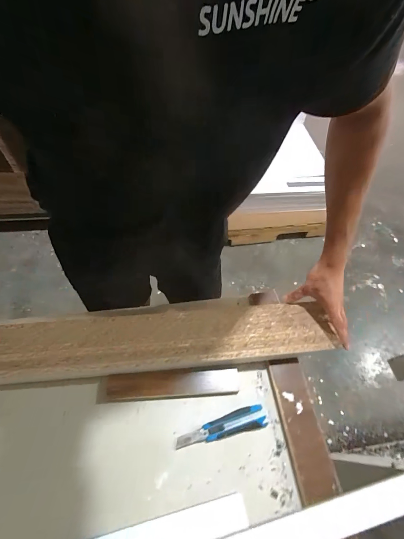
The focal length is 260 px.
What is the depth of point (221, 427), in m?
0.501
